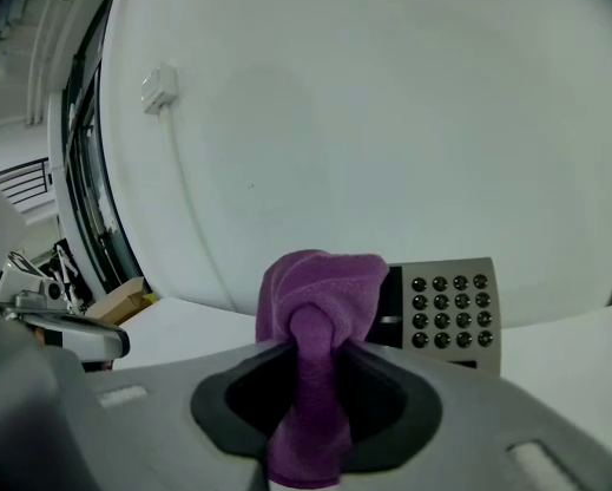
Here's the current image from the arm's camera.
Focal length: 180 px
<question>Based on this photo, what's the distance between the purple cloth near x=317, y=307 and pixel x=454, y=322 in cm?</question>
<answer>9.0</answer>
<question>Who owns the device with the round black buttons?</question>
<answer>Can't tell from the photo.</answer>
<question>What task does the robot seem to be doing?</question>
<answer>It seems to be picking up or moving a purple cloth.</answer>
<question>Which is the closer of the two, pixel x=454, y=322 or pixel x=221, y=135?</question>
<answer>pixel x=454, y=322</answer>
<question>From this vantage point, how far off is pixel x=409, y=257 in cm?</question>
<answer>24.6</answer>
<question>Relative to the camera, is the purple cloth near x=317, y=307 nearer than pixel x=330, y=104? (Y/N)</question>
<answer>Y</answer>
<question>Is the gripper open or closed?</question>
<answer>Closed on something.</answer>
